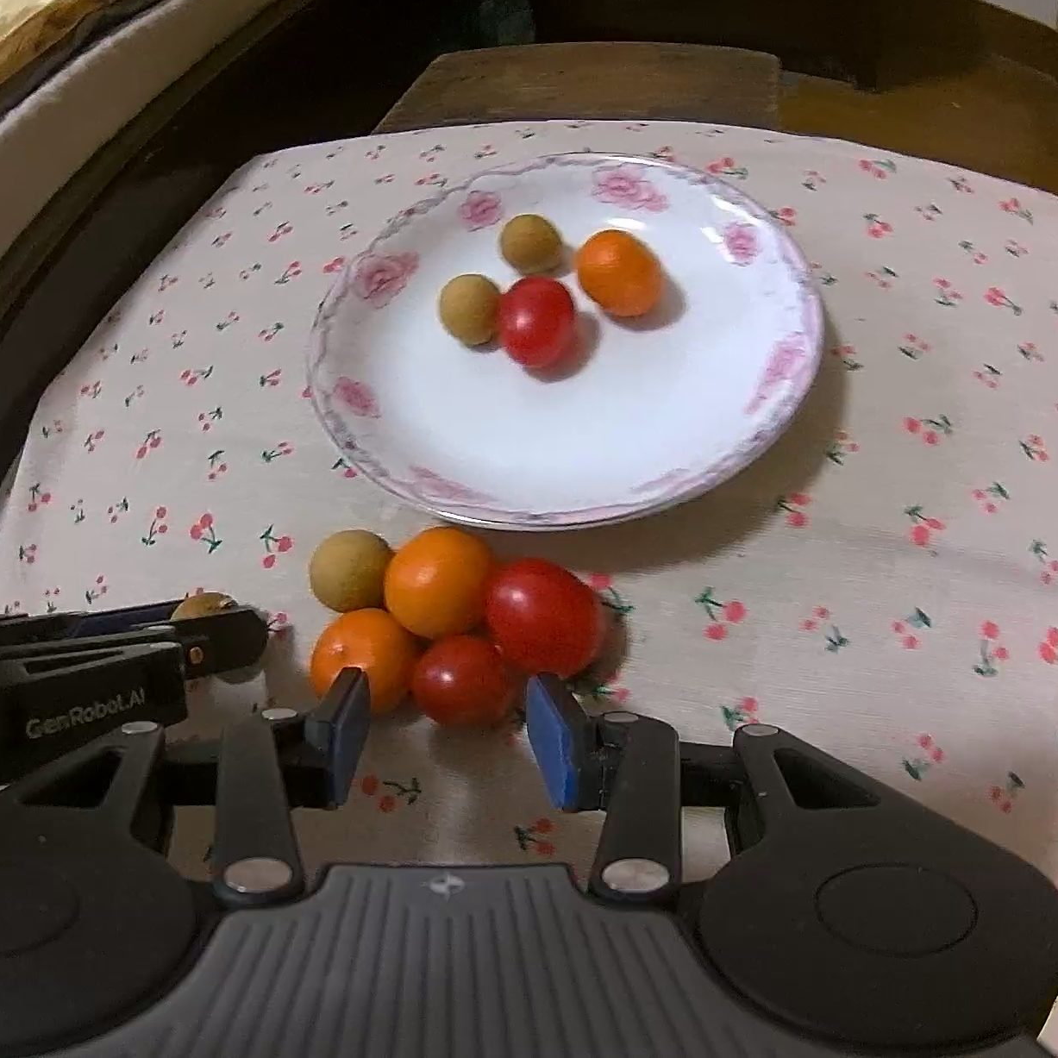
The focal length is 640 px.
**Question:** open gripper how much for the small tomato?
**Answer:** Around 3.1cm.

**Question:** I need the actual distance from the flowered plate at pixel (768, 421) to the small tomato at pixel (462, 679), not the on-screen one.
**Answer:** Around 11.8cm.

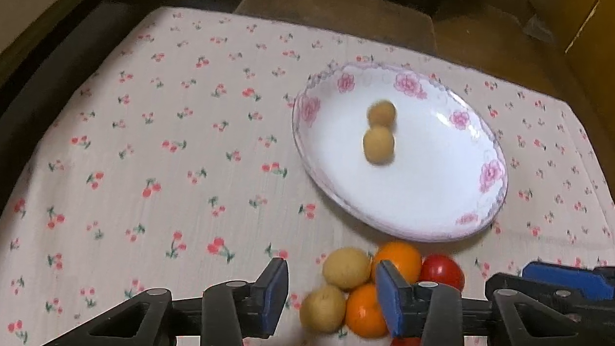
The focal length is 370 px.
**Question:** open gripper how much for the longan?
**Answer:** Around 2.7cm.

